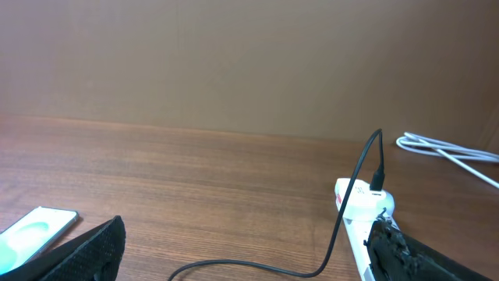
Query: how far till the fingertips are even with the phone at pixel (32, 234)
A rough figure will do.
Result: about 16 centimetres
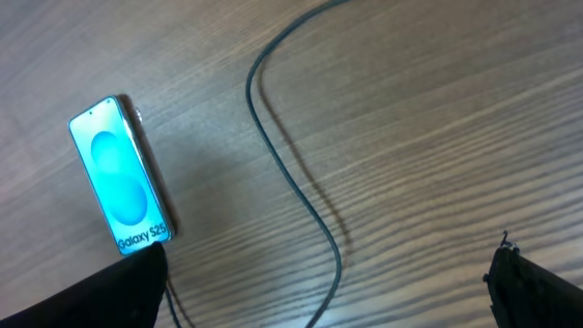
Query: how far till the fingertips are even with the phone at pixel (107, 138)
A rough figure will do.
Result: about 21 centimetres
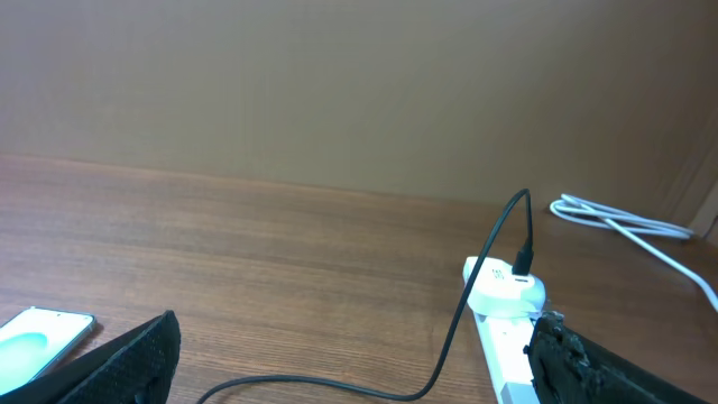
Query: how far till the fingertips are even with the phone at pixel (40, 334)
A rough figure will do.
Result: about 15 centimetres
